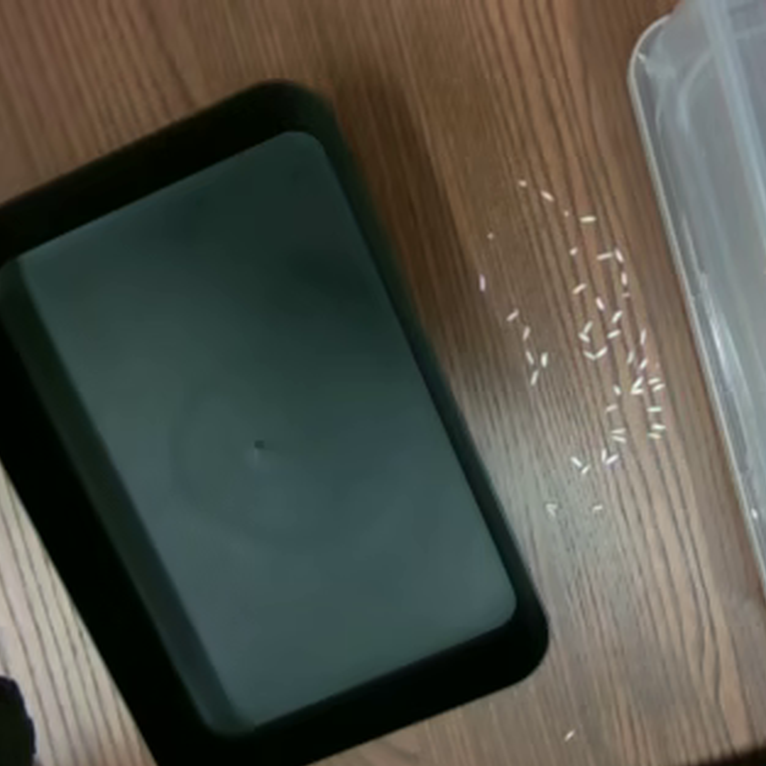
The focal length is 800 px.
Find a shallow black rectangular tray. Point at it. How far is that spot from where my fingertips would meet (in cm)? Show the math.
Where the fingertips would meet: pixel (406, 724), depth ≈ 9.5 cm
Shallow black rectangular tray: pixel (228, 737), depth ≈ 39.2 cm
Ahead = object depth - fingertip depth = 39.2 - 9.5 = 29.7 cm
Right of the fingertips ≈ -9.1 cm
Down from the fingertips ≈ 11.2 cm
Distance = √(ahead² + right² + down²) = √(29.7² + (-9.1)² + 11.2²) = 33.0 cm
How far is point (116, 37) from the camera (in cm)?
34.6
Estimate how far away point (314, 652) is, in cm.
38.6
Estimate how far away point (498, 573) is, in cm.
38.0
